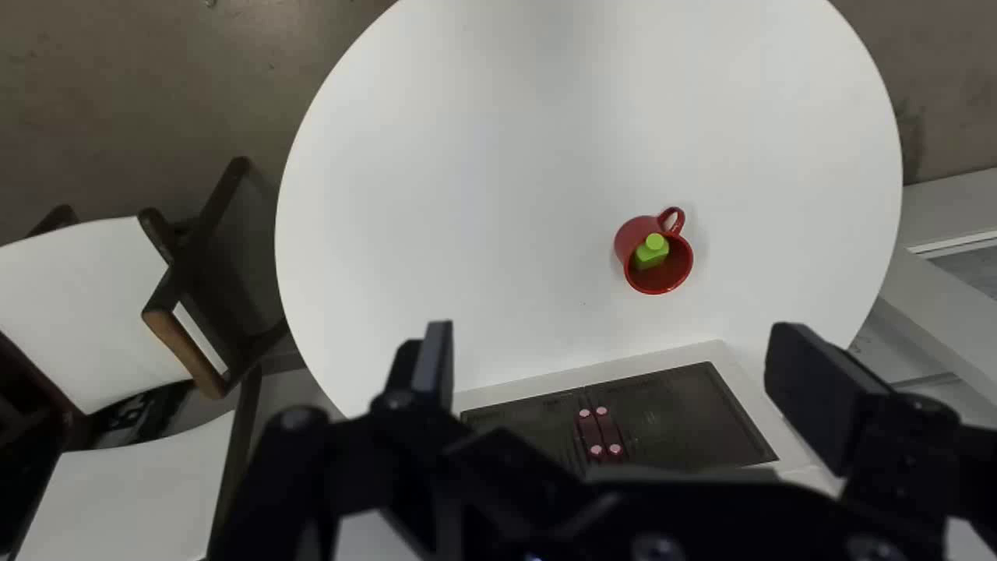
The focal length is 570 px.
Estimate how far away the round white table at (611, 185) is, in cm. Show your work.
Actual span ~ 86.2 cm
Opposite edges: (277, 216), (899, 160)
Span in pixels = sqrt((899 - 277)**2 + (216 - 160)**2) = 625 px
Distance from the camera = focal length * actual span / span in pixels = 570 * 86.2 / 625 = 78.6 cm
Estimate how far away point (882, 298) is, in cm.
119.9
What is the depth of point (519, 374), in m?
0.919
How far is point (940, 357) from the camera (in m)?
1.075
